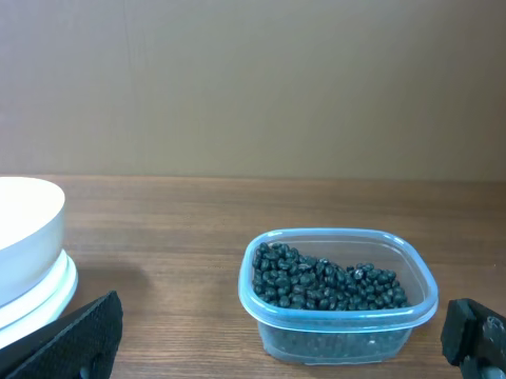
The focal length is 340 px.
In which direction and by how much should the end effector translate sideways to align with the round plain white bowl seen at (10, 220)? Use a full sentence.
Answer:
Measured sideways from the fingers, the position of the round plain white bowl seen at (10, 220) is 0.294m to the left.
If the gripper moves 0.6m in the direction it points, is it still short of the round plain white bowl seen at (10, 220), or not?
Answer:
No.
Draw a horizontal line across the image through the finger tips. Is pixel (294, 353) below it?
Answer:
Yes.
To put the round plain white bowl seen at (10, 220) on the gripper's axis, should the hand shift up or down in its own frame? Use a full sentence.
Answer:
For pointing at the round plain white bowl seen at (10, 220), the required vertical shift in the gripper's frame is down.
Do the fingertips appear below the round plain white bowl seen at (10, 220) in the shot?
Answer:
Yes.
